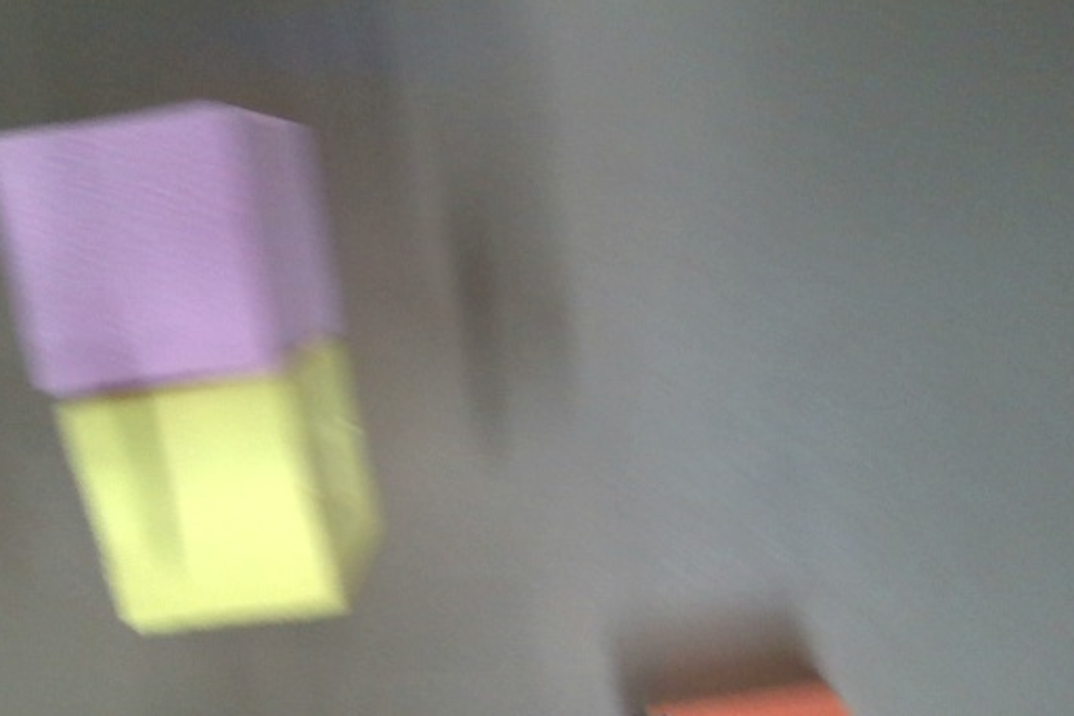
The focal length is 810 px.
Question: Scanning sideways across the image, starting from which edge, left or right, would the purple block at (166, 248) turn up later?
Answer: right

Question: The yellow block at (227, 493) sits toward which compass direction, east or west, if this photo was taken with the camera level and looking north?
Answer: west

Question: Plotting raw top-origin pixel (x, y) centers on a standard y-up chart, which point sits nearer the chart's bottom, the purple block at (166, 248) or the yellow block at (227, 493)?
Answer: the purple block

